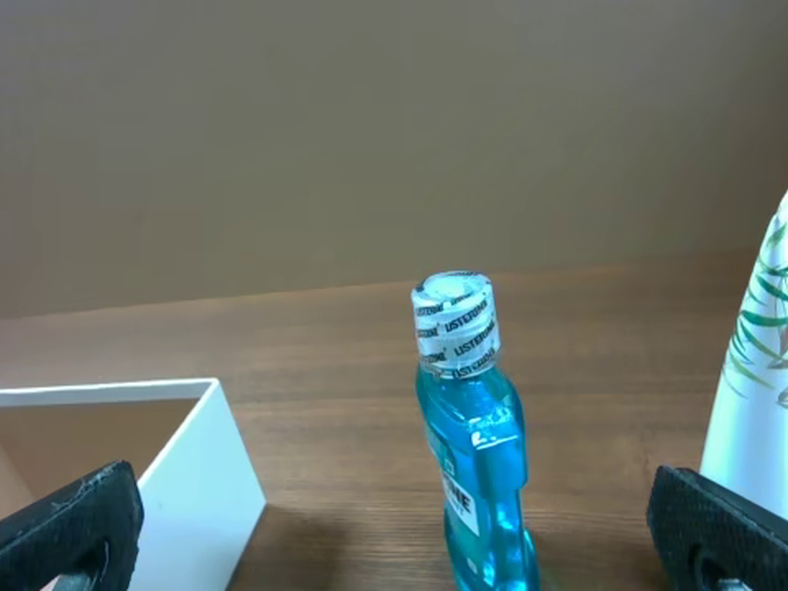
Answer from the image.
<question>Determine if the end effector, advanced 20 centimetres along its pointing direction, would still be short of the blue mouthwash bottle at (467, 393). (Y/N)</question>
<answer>N</answer>
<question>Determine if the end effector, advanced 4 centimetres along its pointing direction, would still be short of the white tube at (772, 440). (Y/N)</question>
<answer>Y</answer>
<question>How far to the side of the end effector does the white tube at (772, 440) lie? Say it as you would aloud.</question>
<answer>right twelve centimetres</answer>
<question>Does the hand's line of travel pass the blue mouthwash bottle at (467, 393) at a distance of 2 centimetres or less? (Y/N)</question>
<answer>N</answer>
